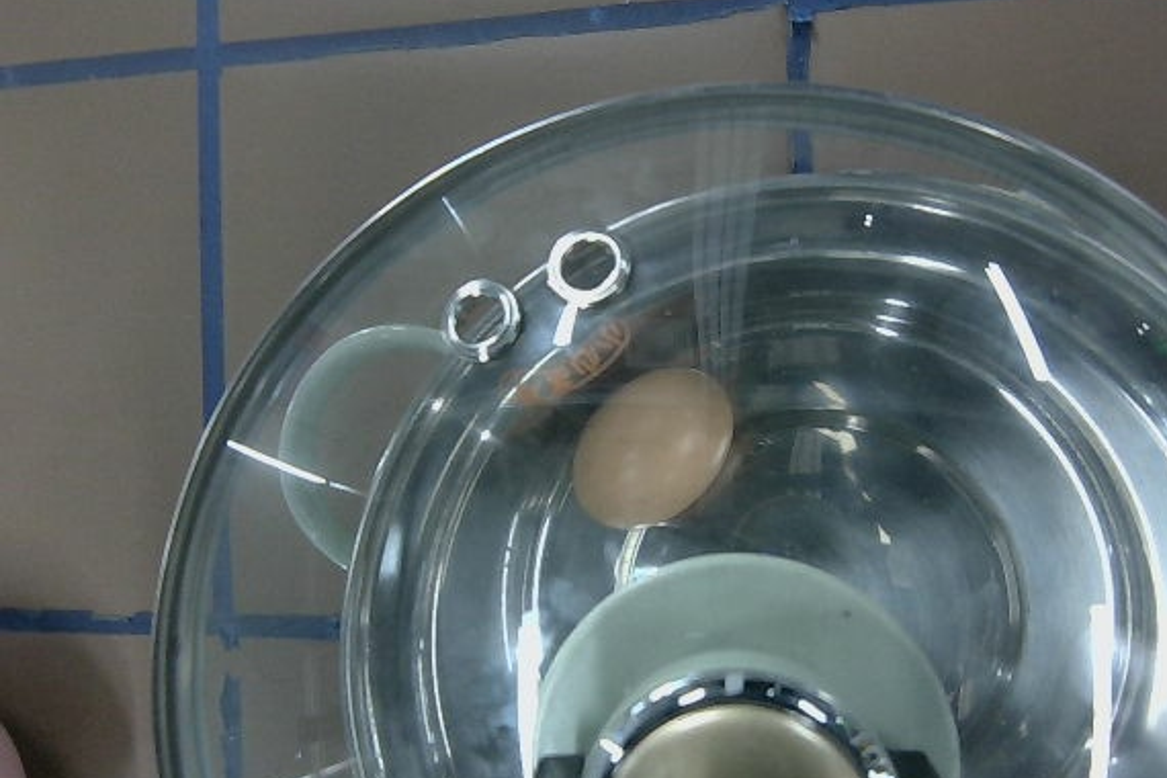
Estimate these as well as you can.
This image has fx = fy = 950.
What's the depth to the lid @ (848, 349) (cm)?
Approx. 23.8 centimeters.
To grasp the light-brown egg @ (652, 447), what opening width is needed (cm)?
Approx. 5.2 centimeters.
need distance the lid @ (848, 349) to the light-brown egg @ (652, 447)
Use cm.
Approx. 6.2 centimeters.
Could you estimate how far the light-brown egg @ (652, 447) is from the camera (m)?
Approx. 0.266 meters.
